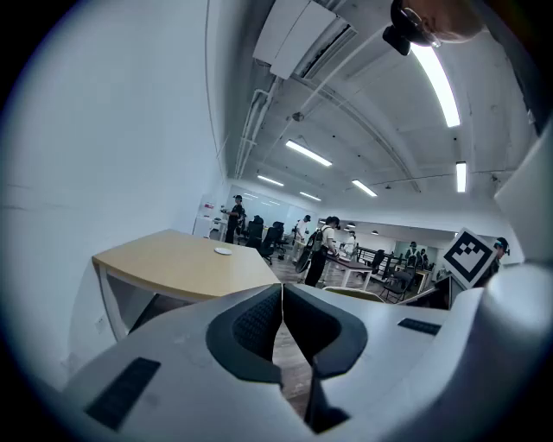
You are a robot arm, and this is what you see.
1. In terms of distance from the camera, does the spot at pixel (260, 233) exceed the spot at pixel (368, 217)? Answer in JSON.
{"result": false}
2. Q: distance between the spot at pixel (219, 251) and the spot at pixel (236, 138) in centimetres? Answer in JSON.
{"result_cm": 354}
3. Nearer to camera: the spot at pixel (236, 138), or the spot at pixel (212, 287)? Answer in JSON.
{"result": "spot at pixel (212, 287)"}
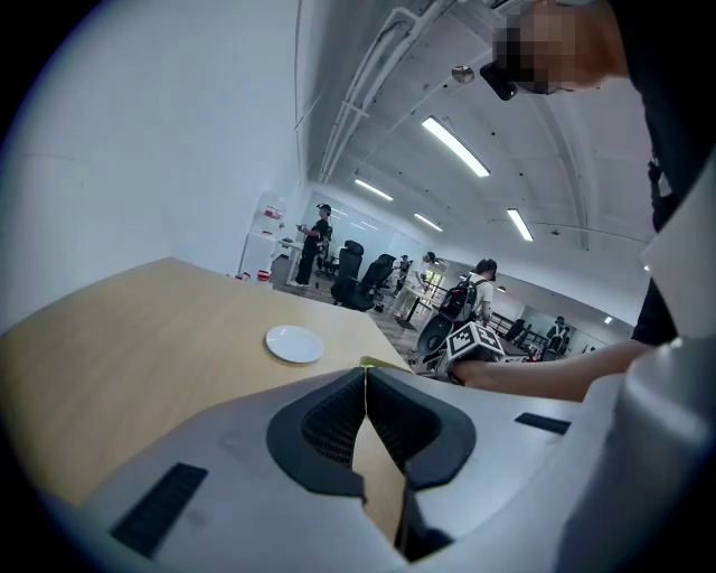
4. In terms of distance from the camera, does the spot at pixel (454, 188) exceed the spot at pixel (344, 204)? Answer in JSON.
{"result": false}
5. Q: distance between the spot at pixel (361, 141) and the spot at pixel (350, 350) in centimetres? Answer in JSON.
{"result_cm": 456}
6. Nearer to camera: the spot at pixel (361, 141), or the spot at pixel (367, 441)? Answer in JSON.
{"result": "spot at pixel (367, 441)"}
